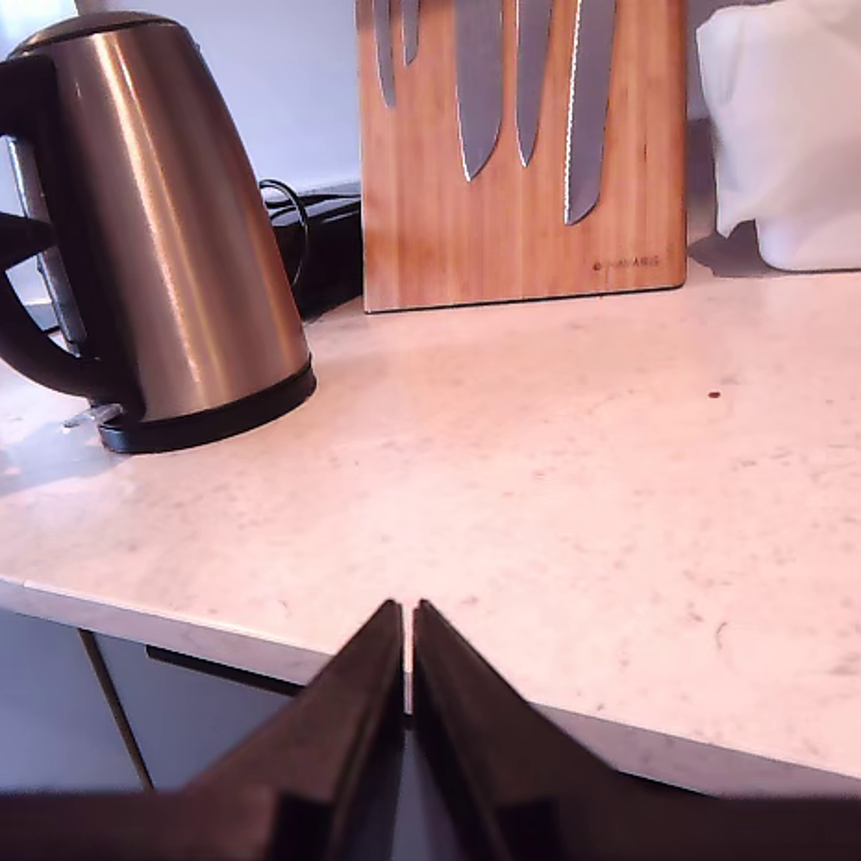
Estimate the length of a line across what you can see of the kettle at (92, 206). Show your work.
Physical size ~ 23.9 cm
Edge pixels: (27, 40), (185, 445)
Size in the image = sqrt((185 - 27)**2 + (445 - 40)**2) = 435 px
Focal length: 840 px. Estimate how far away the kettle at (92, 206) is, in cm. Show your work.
Distance from the camera = focal length * physical size / size in the image = 840 * 23.9 / 435 = 46.2 cm
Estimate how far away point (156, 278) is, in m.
0.490
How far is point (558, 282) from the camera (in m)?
0.673
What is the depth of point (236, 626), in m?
0.317
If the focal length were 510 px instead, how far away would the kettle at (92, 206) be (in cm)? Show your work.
Distance from the camera = focal length * physical size / size in the image = 510 * 23.9 / 435 = 28.0 cm
